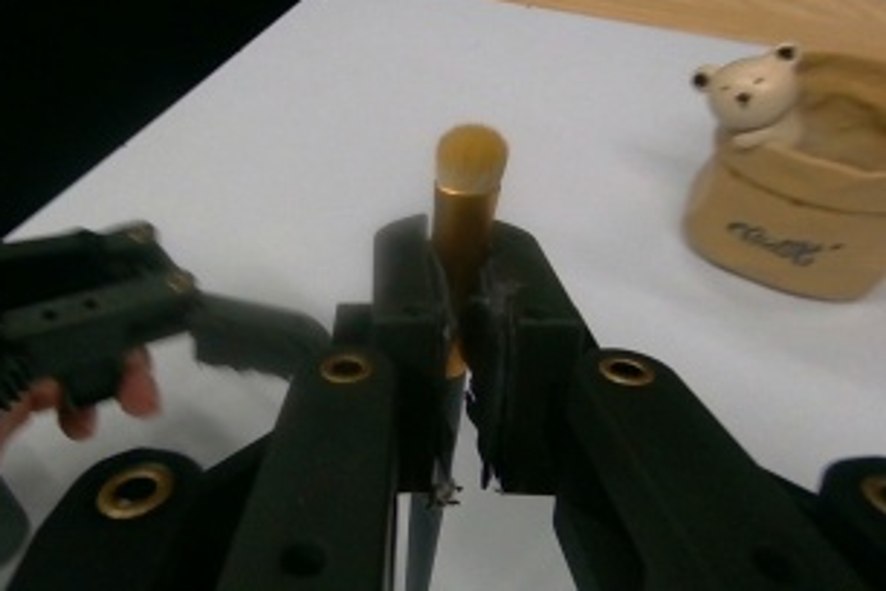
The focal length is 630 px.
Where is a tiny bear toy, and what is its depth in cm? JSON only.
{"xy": [751, 88], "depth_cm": 21.3}
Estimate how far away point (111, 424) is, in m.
0.314
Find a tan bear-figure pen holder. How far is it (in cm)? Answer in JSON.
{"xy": [846, 128], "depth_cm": 25.8}
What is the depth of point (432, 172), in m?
0.370
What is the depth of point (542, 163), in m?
0.352
